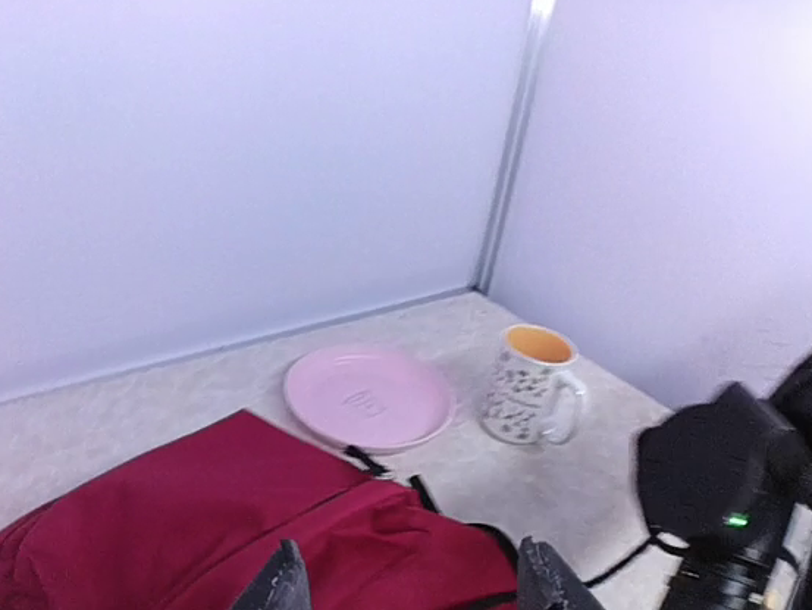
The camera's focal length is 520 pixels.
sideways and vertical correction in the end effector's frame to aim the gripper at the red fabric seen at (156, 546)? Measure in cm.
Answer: Left by 14 cm; down by 14 cm
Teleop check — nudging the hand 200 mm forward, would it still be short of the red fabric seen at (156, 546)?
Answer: No
